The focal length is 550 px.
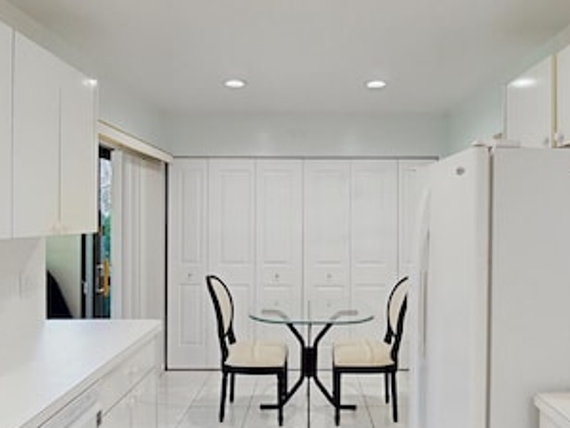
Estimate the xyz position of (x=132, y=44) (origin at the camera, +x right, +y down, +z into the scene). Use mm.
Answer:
(-828, -921, 3062)

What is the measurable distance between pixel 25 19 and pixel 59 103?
64 centimetres

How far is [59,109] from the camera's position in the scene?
2.29 meters

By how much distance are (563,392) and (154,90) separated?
342 cm

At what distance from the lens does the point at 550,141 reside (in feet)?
7.01

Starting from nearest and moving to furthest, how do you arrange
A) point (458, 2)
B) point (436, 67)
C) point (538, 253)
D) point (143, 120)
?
1. point (538, 253)
2. point (458, 2)
3. point (436, 67)
4. point (143, 120)

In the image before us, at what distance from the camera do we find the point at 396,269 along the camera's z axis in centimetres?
508

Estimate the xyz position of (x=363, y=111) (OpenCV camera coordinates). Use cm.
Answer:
(72, -92, 496)

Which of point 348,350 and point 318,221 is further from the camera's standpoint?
point 318,221

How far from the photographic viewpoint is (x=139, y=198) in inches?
182

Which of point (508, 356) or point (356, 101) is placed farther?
point (356, 101)

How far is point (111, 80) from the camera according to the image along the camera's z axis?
3785 mm

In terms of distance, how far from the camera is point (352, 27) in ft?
8.92

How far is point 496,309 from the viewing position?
1760mm

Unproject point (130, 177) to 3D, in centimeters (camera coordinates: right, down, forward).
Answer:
(-121, -28, 440)

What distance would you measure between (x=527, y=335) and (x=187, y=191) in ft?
12.6

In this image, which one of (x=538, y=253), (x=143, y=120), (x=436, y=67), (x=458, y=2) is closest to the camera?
(x=538, y=253)

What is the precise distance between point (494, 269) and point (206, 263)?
368 cm

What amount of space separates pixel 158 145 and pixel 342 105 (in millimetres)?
1642

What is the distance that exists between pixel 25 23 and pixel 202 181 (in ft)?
8.60

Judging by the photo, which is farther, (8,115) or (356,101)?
(356,101)

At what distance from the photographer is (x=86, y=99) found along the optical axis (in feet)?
8.36

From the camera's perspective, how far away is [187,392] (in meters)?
4.55
